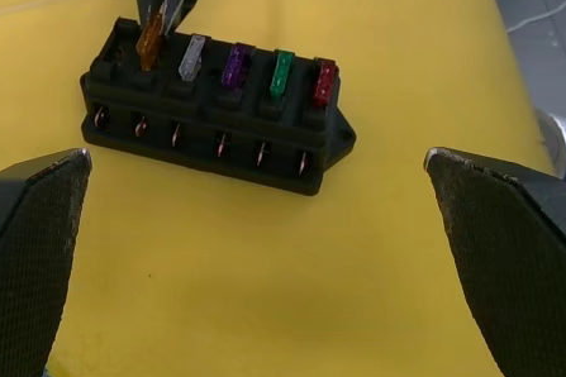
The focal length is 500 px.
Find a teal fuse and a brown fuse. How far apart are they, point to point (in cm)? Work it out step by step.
Teal fuse: at (283, 56), depth ≈ 17.3 cm
Brown fuse: at (148, 44), depth ≈ 16.7 cm
Gap in the image plane ≈ 4.6 cm
Depth gap = 17.3 - 16.7 = 0.6 cm
Total distance = √(gap in the image plane² + depth gap²) = √(4.6² + 0.6²) = 4.6 cm
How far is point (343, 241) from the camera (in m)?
0.169
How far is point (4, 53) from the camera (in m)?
0.216
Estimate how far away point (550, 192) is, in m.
0.073
